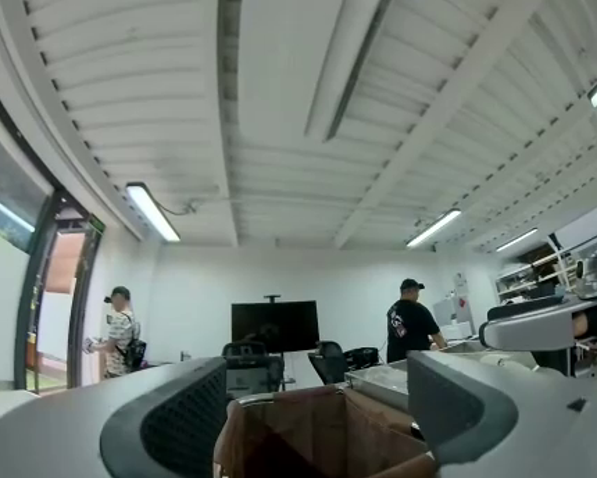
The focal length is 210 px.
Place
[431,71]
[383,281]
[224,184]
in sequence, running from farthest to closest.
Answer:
[383,281]
[224,184]
[431,71]

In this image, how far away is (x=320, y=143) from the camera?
1995 millimetres

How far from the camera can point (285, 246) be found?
148.59 inches

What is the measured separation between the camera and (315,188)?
102.92 inches

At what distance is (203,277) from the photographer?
10.640 feet

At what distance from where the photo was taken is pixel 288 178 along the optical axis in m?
2.435

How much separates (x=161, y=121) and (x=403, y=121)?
2.199 m

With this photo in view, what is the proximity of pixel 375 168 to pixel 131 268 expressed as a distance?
379.1cm

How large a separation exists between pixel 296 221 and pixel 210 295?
1802 millimetres

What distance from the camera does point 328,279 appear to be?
367.6 centimetres

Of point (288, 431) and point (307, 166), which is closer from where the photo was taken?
point (288, 431)

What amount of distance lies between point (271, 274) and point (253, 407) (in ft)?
10.187

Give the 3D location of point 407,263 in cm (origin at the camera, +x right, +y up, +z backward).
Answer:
(235.8, -51.5, -413.2)

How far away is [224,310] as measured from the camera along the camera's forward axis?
3.117 meters

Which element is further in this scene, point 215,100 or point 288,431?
point 215,100

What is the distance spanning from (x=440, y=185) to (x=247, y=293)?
337.8 centimetres

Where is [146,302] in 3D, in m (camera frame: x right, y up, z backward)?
(-2.328, -0.921, -2.766)

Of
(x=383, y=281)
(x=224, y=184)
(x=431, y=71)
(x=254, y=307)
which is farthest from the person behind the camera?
(x=383, y=281)

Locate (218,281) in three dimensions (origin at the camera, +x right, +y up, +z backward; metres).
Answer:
(-1.302, -0.675, -3.277)

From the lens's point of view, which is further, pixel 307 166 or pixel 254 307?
pixel 254 307

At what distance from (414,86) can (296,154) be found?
128.1cm

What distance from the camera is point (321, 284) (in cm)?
361.8

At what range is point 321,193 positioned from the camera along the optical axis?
2725 mm
